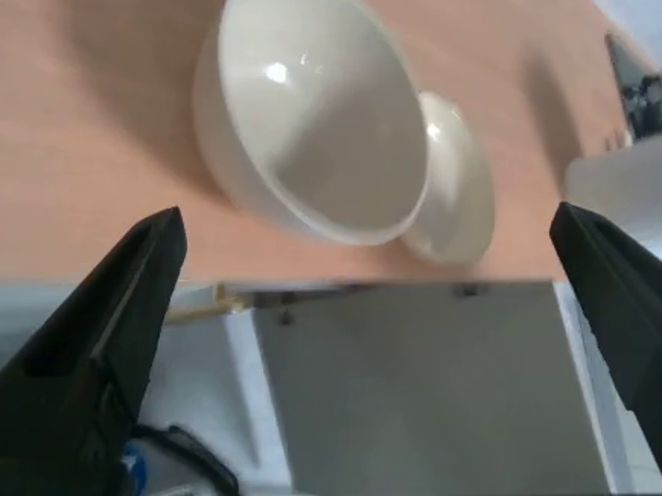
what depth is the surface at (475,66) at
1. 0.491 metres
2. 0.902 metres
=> 1. 0.491 metres
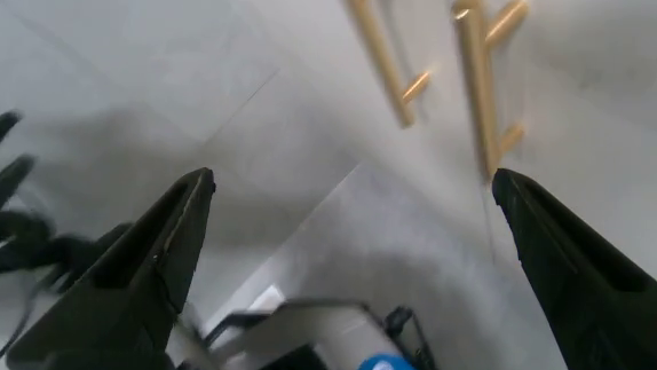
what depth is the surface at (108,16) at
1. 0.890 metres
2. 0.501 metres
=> 2. 0.501 metres
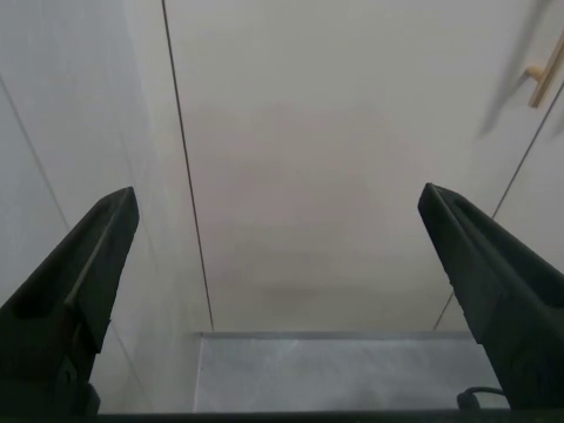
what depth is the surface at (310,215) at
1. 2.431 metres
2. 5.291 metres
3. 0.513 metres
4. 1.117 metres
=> 3. 0.513 metres
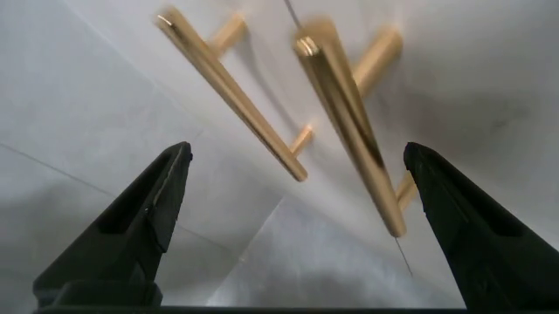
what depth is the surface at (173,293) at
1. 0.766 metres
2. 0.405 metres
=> 1. 0.766 metres
